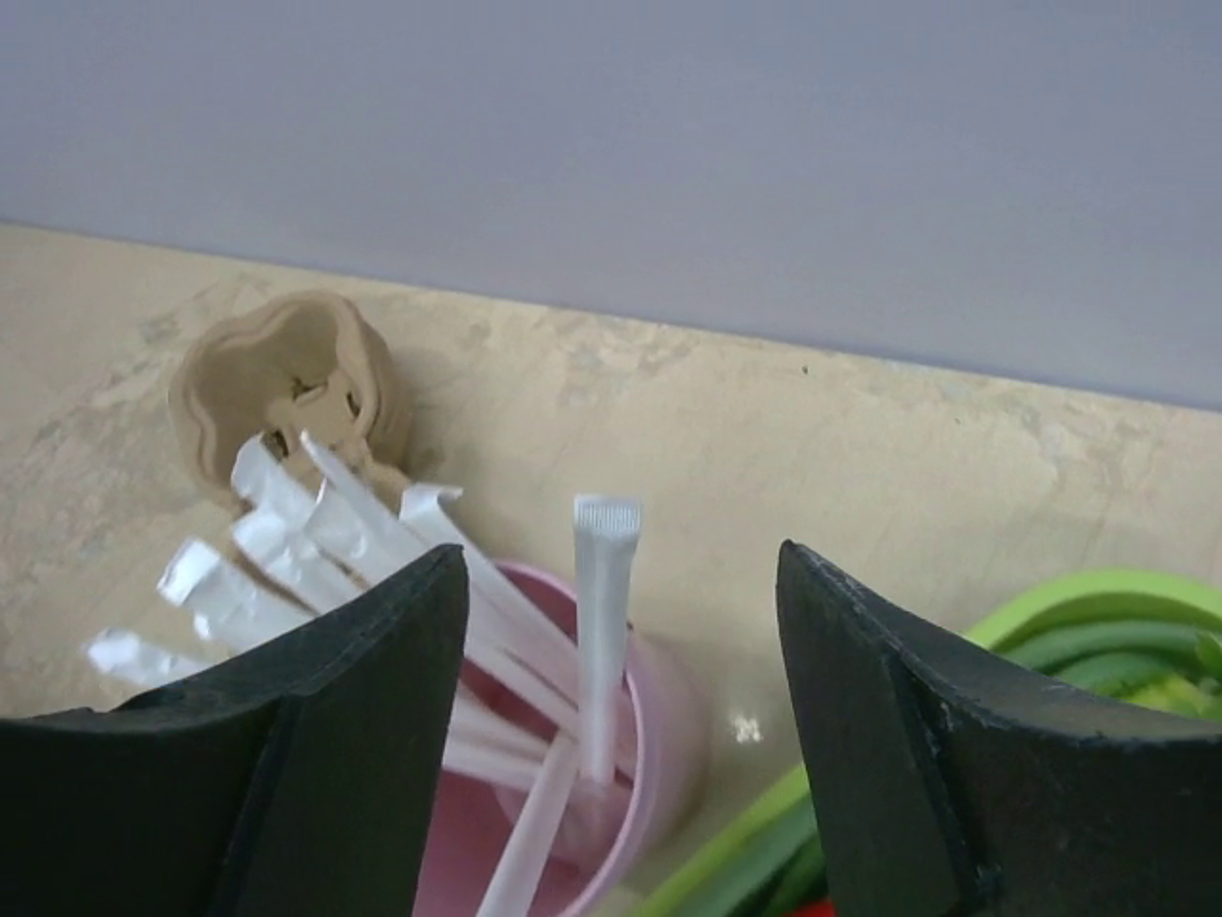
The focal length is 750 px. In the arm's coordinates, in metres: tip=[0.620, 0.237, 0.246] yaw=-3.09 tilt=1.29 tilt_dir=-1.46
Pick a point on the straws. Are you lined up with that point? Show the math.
Straws: pixel (606, 612)
Spot straight below the gripper: (636, 583)
Error right in the image ≈ -0.010 m
Error up in the image ≈ -0.003 m
Image right, in the arm's axes = (cos(yaw), sin(yaw)) = (cos(-3.09), sin(-3.09)) = (-0.999, -0.052)
Image up, in the arm's axes = (-sin(yaw), cos(yaw)) = (0.052, -0.999)
Move = error right × image right + error up × image up = -0.010 × (-0.999, -0.052) + (-0.003) × (0.052, -0.999) = (0.010, 0.004) m
Target = tip + move = (0.620, 0.237) + (0.010, 0.004) = (0.630, 0.241) m
Distance to move = √(0.010² + 0.004²) = 0.011 m
Lined up (within 0.02 m)? 0.011 < 0.02, so yes
